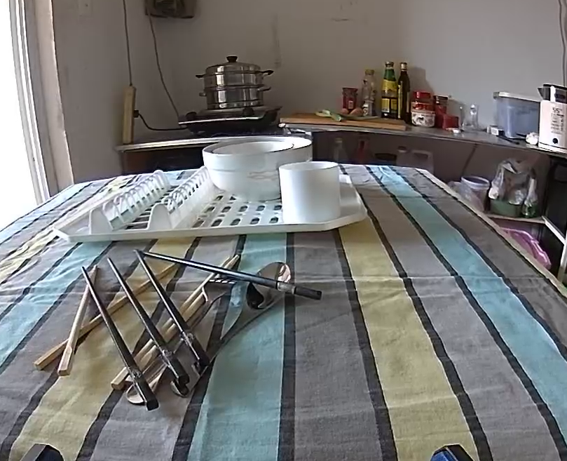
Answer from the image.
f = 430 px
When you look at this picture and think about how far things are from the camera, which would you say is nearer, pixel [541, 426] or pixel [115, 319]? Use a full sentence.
For pixel [541, 426] versus pixel [115, 319], closer to the camera is pixel [541, 426].

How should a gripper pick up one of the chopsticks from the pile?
Grip one of the top chopsticks across its thin width near the middle and lift it straight up so the others aren't dragged along.

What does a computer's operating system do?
It manages the computer's hardware and lets other programs run on it.

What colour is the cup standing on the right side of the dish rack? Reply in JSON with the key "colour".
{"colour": "white"}

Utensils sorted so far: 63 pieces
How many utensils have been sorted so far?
So far, 63 pieces have been sorted.

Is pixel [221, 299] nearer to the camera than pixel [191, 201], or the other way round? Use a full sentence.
Depth-wise, of pixel [191, 201] and pixel [221, 299], the nearer is pixel [221, 299].

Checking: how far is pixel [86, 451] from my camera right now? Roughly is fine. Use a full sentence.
The depth of pixel [86, 451] is 18 cm.

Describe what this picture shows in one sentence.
A table with a striped cloth holds a pile of chopsticks and metal cutlery in front of a white dish rack with bowls and a cup, with a cooking pot and bottles on a counter behind.

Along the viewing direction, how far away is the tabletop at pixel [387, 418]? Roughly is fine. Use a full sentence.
Seen from the camera, the tabletop at pixel [387, 418] lies at a depth of 21 cm.

